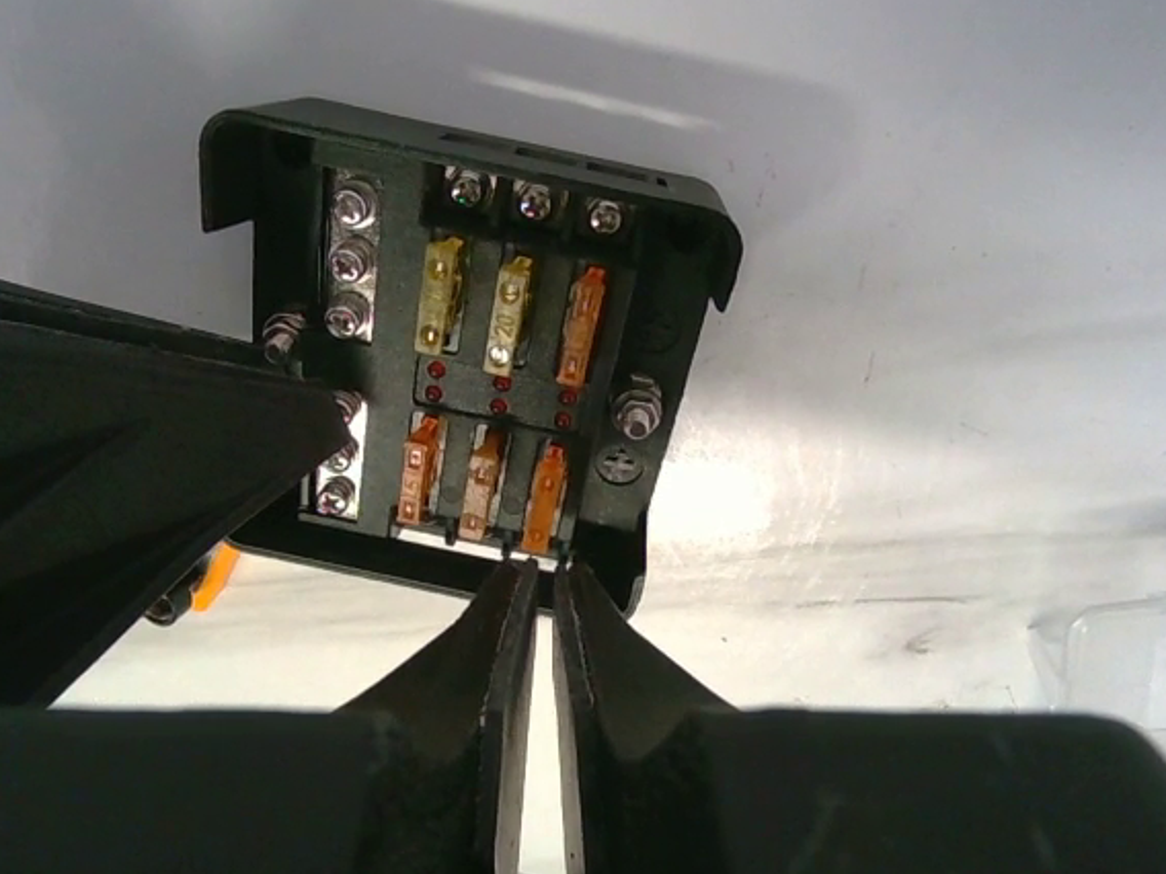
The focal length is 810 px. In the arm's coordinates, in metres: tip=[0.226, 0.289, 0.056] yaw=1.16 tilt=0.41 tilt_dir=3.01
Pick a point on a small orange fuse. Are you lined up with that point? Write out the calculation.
Small orange fuse: at (590, 290)
Where the gripper would land: (541, 528)
Gap right in the picture ≈ 0.010 m
Gap up in the picture ≈ 0.050 m
Picture right, in the arm's axes = (cos(yaw), sin(yaw)) = (cos(1.16), sin(1.16)) = (0.399, 0.917)
Picture up, in the arm's axes = (-sin(yaw), cos(yaw)) = (-0.917, 0.399)
Move = gap right × picture right + gap up × picture up = 0.010 × (0.399, 0.917) + 0.050 × (-0.917, 0.399) = (-0.042, 0.029) m
New position = tip + move = (0.226, 0.289) + (-0.042, 0.029) = (0.184, 0.318) m
Distance to move = √((-0.042)² + 0.029²) = 0.051 m
Lined up (within 0.02 m)? 0.051 ≥ 0.02, so no
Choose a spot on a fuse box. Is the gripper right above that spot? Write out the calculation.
Fuse box: at (495, 296)
Where the gripper would land: (541, 528)
Gap right in the picture ≈ -0.007 m
Gap up in the picture ≈ 0.049 m
Picture right, in the arm's axes = (cos(yaw), sin(yaw)) = (cos(1.16), sin(1.16)) = (0.399, 0.917)
Picture up, in the arm's axes = (-sin(yaw), cos(yaw)) = (-0.917, 0.399)
Move = gap right × picture right + gap up × picture up = -0.007 × (0.399, 0.917) + 0.049 × (-0.917, 0.399) = (-0.048, 0.013) m
New position = tip + move = (0.226, 0.289) + (-0.048, 0.013) = (0.178, 0.302) m
Distance to move = √((-0.048)² + 0.013²) = 0.050 m
Lined up (within 0.02 m)? 0.050 ≥ 0.02, so no
